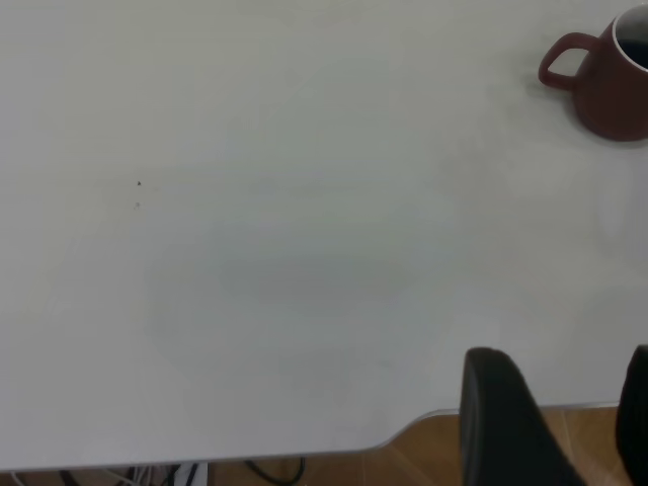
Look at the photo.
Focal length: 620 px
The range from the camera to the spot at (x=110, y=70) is 60.5 cm.
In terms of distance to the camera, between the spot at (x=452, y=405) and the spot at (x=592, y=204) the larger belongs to the spot at (x=592, y=204).
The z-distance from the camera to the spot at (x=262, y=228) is 53.0 cm.
